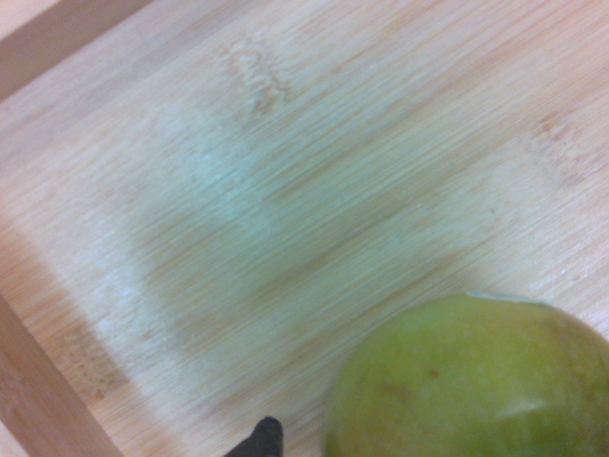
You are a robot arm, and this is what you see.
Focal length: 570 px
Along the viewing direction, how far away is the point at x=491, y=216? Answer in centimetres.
Somewhere near 15.2 centimetres.
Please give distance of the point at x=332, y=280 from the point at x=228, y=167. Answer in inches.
It comes to 1.6 inches.
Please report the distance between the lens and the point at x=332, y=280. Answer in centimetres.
About 15.2 centimetres from the camera.
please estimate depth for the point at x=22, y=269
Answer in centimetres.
Its depth is about 14.7 centimetres.
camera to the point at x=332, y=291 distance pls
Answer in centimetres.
About 15.2 centimetres from the camera.
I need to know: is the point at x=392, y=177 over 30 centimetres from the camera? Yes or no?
no
